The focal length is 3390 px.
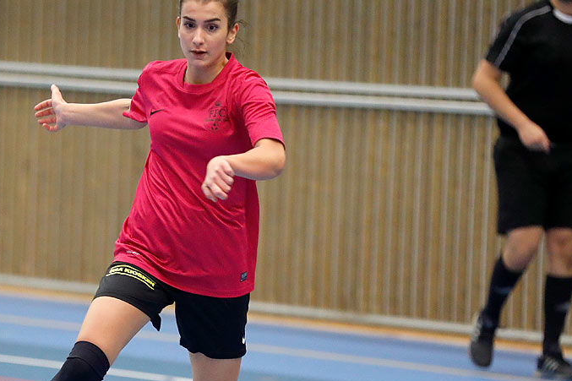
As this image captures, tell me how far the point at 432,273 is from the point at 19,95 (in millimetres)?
4535

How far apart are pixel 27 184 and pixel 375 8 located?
4.08 metres

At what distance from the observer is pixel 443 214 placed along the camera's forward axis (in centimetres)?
2305

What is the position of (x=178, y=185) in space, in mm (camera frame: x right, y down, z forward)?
(-337, -16, 10645)

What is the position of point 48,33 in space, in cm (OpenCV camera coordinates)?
(-182, -121, 2604)

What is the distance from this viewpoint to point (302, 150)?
24169 millimetres

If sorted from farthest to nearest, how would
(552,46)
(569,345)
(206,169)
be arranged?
(569,345)
(552,46)
(206,169)

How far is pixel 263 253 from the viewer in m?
24.5

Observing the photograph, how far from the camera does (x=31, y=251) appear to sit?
26.4 metres

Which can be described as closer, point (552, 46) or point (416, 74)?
point (552, 46)

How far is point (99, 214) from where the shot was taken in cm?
2573

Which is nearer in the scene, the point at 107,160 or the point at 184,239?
the point at 184,239

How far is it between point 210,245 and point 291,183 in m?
13.7

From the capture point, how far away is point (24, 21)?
86.0 feet

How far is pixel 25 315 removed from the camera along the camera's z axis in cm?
2402

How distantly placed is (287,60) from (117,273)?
44.8 feet

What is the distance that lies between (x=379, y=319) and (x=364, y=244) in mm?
540

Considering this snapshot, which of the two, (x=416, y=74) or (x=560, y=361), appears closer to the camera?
(x=560, y=361)

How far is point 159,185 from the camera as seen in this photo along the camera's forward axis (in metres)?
10.7

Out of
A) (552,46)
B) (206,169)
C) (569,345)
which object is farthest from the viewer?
(569,345)

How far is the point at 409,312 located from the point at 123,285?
12973mm

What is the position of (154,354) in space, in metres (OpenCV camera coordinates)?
(-0.80, 1.00, 20.66)

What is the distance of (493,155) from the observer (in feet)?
63.1
